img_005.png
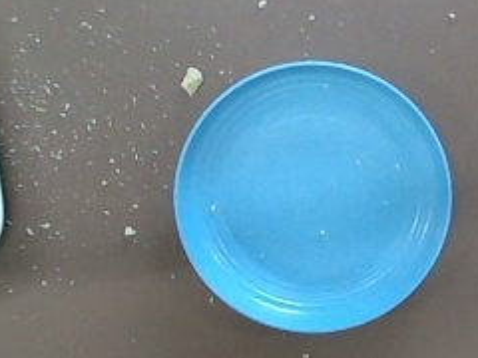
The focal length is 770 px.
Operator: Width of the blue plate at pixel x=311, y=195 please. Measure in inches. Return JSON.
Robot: {"answer_in": 7.9}
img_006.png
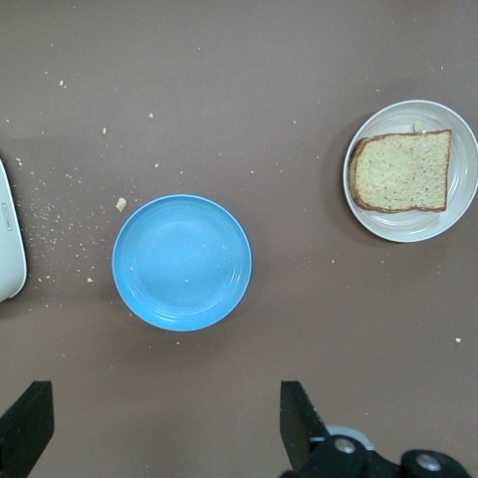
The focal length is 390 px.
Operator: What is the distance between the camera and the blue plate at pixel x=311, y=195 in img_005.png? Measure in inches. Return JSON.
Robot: {"answer_in": 22.4}
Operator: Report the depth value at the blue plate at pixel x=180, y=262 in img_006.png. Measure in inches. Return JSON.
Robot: {"answer_in": 22.4}
